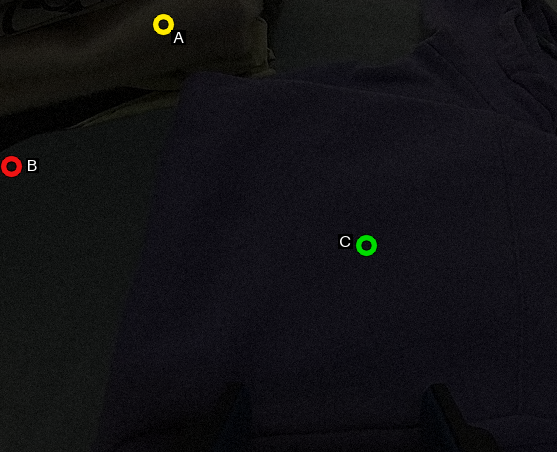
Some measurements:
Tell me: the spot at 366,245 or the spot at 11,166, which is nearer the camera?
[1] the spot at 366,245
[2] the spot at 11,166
1
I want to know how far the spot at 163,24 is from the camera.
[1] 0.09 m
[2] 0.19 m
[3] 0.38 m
2
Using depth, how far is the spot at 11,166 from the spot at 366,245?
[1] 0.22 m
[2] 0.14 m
1
